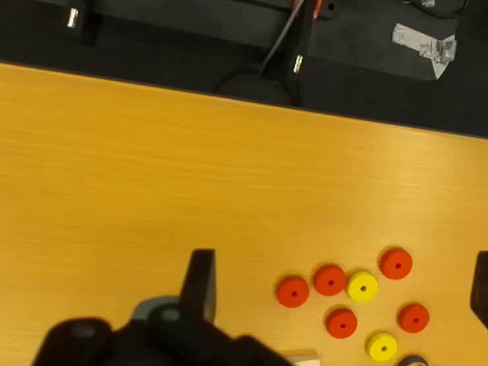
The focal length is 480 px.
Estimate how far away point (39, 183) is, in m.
0.465
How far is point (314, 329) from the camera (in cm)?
57.5
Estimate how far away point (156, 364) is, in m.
0.112
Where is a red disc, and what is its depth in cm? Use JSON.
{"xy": [330, 278], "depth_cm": 54.5}
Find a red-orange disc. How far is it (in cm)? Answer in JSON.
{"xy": [342, 322], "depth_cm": 56.8}
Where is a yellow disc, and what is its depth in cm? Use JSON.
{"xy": [362, 286], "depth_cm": 55.7}
